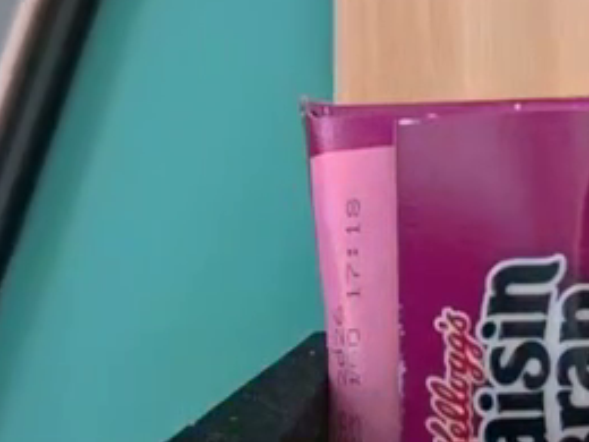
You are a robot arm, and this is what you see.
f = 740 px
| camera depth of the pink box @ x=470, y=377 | 7.7 cm |
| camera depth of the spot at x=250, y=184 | 30.5 cm |
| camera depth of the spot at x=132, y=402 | 29.8 cm |
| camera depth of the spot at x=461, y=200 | 7.6 cm |
